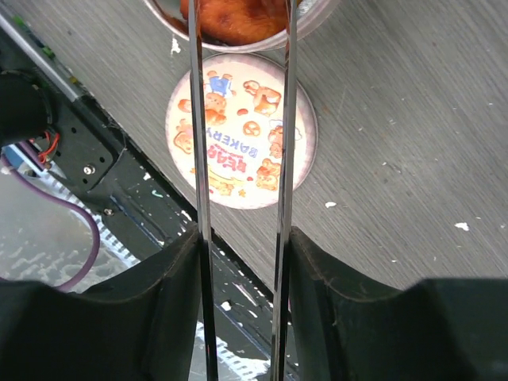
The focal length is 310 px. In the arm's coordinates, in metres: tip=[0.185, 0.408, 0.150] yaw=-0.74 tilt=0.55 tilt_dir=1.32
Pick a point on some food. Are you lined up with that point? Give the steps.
Food: at (233, 21)
Spot straight below the gripper: (291, 157)
Gap right in the image ≈ -0.036 m
Gap up in the image ≈ 0.101 m
Image right, in the arm's axes = (cos(yaw), sin(yaw)) = (cos(-0.74), sin(-0.74)) = (0.738, -0.674)
Image up, in the arm's axes = (-sin(yaw), cos(yaw)) = (0.674, 0.738)
Move = gap right × image right + gap up × image up = -0.036 × (0.738, -0.674) + 0.101 × (0.674, 0.738) = (0.042, 0.099) m
New position = tip + move = (0.185, 0.408) + (0.042, 0.099) = (0.227, 0.507) m
Distance to move = √(0.042² + 0.099²) = 0.108 m
Lined up (within 0.02 m)? 0.108 ≥ 0.02, so no
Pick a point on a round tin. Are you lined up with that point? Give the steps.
Round tin: at (244, 83)
Spot straight below the gripper: (291, 157)
Gap right in the image ≈ -0.036 m
Gap up in the image ≈ 0.060 m
Image right, in the arm's axes = (cos(yaw), sin(yaw)) = (cos(-0.74), sin(-0.74)) = (0.738, -0.674)
Image up, in the arm's axes = (-sin(yaw), cos(yaw)) = (0.674, 0.738)
Move = gap right × image right + gap up × image up = -0.036 × (0.738, -0.674) + 0.060 × (0.674, 0.738) = (0.014, 0.069) m
New position = tip + move = (0.185, 0.408) + (0.014, 0.069) = (0.199, 0.477) m
Distance to move = √(0.014² + 0.069²) = 0.070 m
Lined up (within 0.02 m)? 0.070 ≥ 0.02, so no
